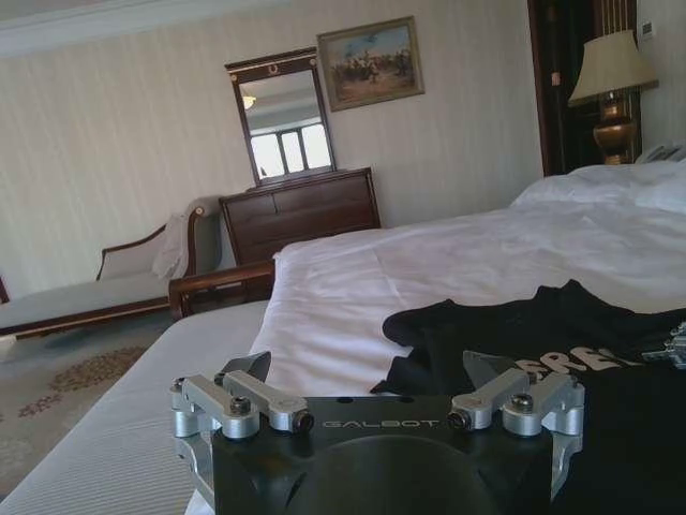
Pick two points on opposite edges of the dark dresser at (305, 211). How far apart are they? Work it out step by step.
Actual size ~ 113.4 cm
Endpoints: (228, 233), (373, 192)
Size in the image = sqrt((373 - 228)**2 + (233 - 192)**2) = 151 px
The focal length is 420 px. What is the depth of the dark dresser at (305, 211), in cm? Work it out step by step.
Distance from the camera = focal length * actual size / size in the image = 420 * 113.4 / 151 = 315.4 cm
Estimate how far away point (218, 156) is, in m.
3.519
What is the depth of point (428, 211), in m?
3.712
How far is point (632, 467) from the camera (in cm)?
32.9
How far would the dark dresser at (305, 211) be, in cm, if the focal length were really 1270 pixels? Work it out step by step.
Distance from the camera = focal length * actual size / size in the image = 1270 * 113.4 / 151 = 953.8 cm
